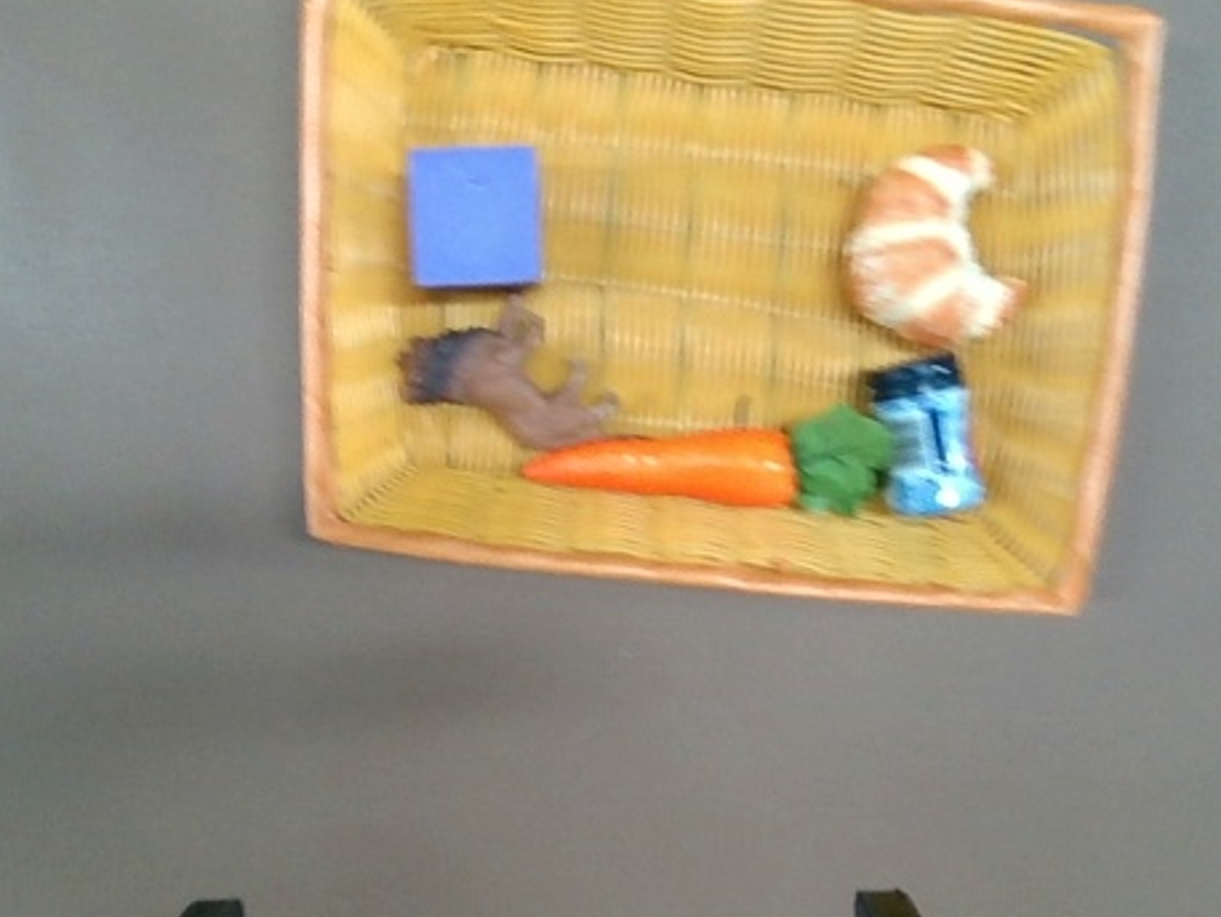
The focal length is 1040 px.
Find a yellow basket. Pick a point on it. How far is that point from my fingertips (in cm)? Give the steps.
Where the fingertips would meet: at (556, 910), depth ≈ 16.4 cm
Yellow basket: at (710, 110), depth ≈ 53.4 cm
Ahead = object depth - fingertip depth = 53.4 - 16.4 = 37.0 cm
Right of the fingertips ≈ 5.5 cm
Down from the fingertips ≈ -28.0 cm
Distance = √(ahead² + right² + down²) = √(37.0² + 5.5² + (-28.0)²) = 46.7 cm
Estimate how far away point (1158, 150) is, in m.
0.542
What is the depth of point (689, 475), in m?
0.544
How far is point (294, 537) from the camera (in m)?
0.573
